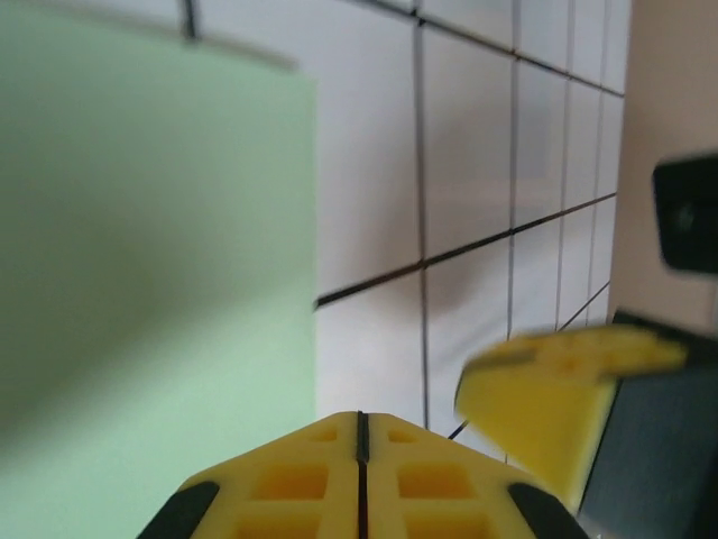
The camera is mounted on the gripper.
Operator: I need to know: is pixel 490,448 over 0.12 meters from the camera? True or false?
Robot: True
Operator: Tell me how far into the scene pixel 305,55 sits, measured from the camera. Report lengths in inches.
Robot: The depth is 5.3 inches.
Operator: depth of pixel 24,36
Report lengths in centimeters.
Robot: Roughly 8.3 centimeters from the viewpoint.
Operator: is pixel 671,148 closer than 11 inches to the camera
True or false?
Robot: False
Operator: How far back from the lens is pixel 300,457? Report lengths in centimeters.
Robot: Around 7.2 centimeters.
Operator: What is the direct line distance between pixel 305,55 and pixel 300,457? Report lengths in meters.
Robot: Around 0.114 meters, point to point.
